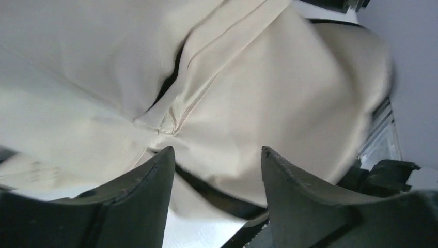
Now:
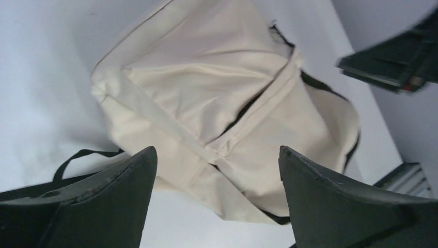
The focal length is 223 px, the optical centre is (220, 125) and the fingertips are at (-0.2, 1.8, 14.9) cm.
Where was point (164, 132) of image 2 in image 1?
[59, 105]
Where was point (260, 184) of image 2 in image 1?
[234, 163]
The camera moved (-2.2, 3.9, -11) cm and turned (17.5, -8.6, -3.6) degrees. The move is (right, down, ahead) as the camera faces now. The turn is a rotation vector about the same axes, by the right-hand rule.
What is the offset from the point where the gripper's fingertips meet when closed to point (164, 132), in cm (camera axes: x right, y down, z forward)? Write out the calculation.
In image 1: (59, 105)
Lens distortion: small
Corrected for the turn = (59, 105) rotated by (-17.5, 8.6, 3.6) degrees = (103, 164)
Shift in x = 103 - 164 = -61 px
Pixels from centre = 103 - 220 = -117 px
Depth = (focal length * move right - pixels from centre * move ahead) / shift = (223 * (-2.2) - (-117) * (-11)) / (-61) = (-490.6 - 1287) / (-61) = -1777.6 / (-61) = 29.1 cm
Right of the camera = (x - centre x) * depth / focal length = (164 - 220) * 29.1 / 223 = -7.3 cm
Down from the camera = (y - centre y) * depth / focal length = (132 - 125) * 29.1 / 223 = 0.9 cm
From the fingertips = (right, down, depth) - fingertips = (-7.3, 0.9, 29.1) - (-0.2, 1.8, 14.9) = (-7.1, -0.9, 14.2) cm
Between the fingers? no
